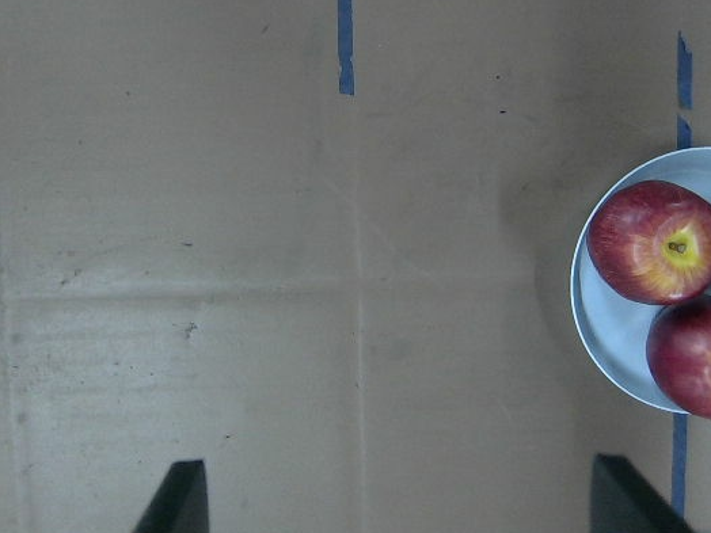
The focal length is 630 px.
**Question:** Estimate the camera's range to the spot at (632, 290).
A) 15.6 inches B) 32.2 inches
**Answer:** A

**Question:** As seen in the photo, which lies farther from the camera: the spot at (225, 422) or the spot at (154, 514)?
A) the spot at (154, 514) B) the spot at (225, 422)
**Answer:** B

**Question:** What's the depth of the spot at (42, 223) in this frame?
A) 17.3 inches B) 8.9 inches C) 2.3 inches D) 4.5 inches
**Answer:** A

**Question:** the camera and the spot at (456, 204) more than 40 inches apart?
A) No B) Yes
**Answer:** A

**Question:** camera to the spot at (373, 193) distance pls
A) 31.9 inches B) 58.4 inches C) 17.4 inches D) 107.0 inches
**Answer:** C

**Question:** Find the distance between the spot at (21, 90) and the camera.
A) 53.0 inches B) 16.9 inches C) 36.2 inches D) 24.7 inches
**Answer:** B

